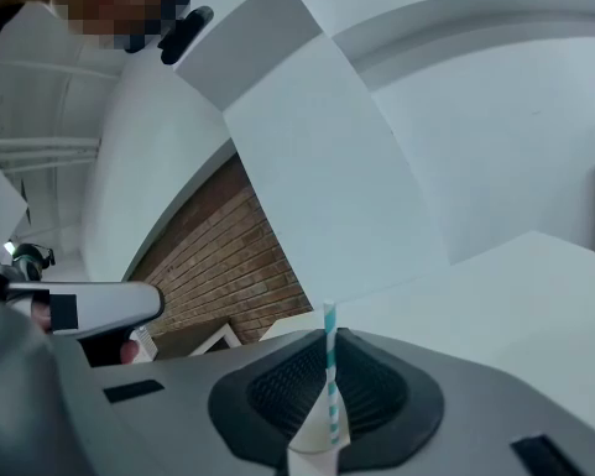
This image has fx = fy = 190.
The distance between the lens and the spot at (447, 121) is sixteen inches.
The spot at (193, 120) sits twenty-six inches from the camera.
Between the spot at (243, 230) and the spot at (408, 92), the nearer to the camera turns out to be the spot at (408, 92).
From the look of it, the spot at (210, 246) is thirty-eight inches from the camera.
The depth at the spot at (244, 277) is thirty-five inches.
The distance from the camera to the spot at (239, 134) is twenty-one inches.
distance from the spot at (408, 92) to the spot at (244, 277) is roughly thirty-nine inches
